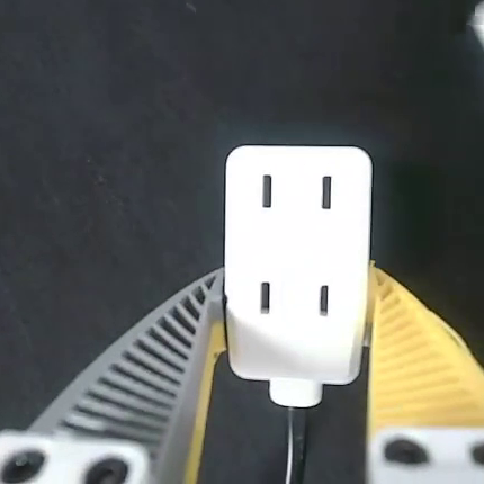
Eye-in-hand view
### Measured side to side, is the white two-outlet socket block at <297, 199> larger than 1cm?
Yes.

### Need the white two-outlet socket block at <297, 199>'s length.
5.7cm.

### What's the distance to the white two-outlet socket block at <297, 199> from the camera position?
10.3cm.

